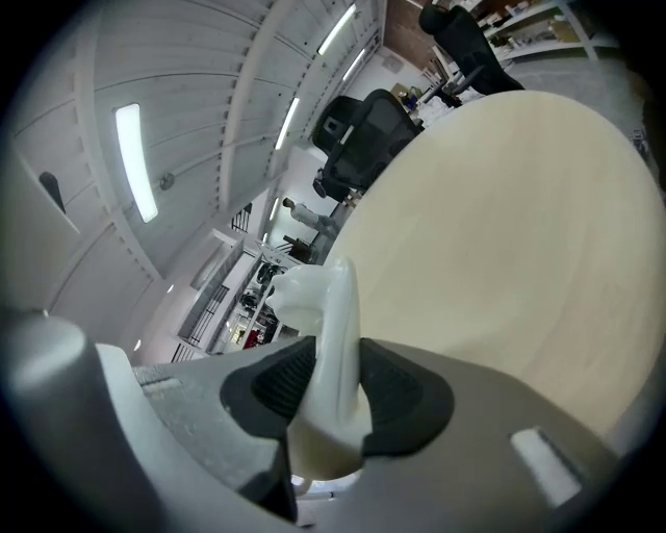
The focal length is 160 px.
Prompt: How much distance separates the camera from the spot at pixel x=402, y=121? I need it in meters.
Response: From where the picture was taken, the spot at pixel x=402, y=121 is about 0.529 m away.

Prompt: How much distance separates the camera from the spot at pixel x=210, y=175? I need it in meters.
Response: From where the picture was taken, the spot at pixel x=210, y=175 is about 2.036 m away.

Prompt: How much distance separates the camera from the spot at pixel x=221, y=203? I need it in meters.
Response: From where the picture was taken, the spot at pixel x=221, y=203 is about 2.729 m away.

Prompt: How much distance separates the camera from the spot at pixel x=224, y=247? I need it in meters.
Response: From where the picture was taken, the spot at pixel x=224, y=247 is about 6.456 m away.

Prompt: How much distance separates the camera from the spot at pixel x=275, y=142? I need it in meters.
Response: From where the picture was taken, the spot at pixel x=275, y=142 is about 3.341 m away.

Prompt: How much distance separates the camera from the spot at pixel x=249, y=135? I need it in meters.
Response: From where the picture was taken, the spot at pixel x=249, y=135 is about 2.303 m away.

